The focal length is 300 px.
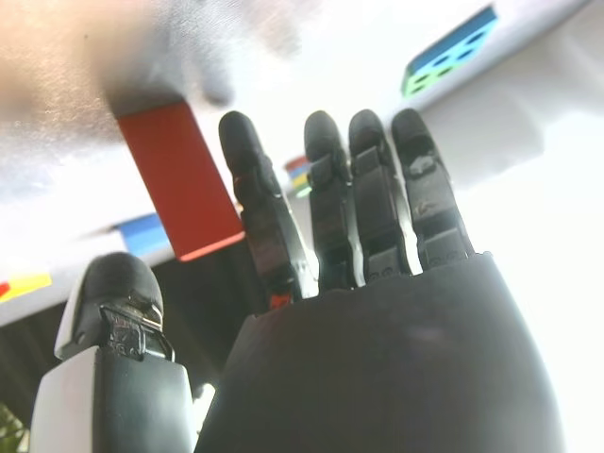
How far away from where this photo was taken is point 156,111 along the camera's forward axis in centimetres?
12.0

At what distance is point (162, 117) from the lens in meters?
0.120
